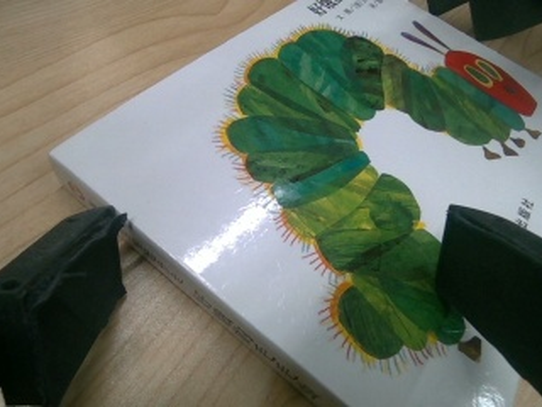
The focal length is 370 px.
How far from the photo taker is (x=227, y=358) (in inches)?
3.71

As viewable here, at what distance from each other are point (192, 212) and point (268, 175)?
0.02m

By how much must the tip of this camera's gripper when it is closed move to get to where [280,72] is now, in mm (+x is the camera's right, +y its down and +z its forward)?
(2, -52, 15)

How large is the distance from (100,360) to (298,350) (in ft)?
0.16

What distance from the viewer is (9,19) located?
0.437 ft

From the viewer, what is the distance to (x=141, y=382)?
86mm

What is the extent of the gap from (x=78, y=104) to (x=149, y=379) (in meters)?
0.09

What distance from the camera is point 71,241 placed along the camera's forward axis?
6.5 cm

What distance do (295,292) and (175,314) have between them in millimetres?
35

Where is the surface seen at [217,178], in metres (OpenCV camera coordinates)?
(-0.014, -0.006, 0.094)

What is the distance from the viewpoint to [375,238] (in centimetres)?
9.7

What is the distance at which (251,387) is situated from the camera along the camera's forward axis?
0.303 feet

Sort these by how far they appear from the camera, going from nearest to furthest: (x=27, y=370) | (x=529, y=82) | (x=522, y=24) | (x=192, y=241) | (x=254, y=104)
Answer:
1. (x=27, y=370)
2. (x=192, y=241)
3. (x=254, y=104)
4. (x=522, y=24)
5. (x=529, y=82)

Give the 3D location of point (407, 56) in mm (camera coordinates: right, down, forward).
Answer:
(58, -63, 161)

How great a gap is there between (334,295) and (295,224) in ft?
0.06

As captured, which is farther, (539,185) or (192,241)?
(539,185)

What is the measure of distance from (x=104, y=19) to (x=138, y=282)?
0.12m

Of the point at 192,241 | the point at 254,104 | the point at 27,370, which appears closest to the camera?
the point at 27,370

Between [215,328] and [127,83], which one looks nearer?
[215,328]

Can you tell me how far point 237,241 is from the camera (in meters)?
0.09

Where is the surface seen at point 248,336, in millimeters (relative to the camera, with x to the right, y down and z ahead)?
(-5, 30, 83)

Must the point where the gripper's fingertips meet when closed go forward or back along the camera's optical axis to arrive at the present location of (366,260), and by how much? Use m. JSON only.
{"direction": "back", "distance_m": 0.020}

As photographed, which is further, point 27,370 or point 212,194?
point 212,194

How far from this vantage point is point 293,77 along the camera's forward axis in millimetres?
129

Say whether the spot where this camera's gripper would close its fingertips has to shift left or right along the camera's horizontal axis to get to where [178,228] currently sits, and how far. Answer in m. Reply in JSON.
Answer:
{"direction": "left", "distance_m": 0.023}

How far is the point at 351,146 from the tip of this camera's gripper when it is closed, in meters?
0.03

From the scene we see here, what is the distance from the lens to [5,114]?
0.11 meters
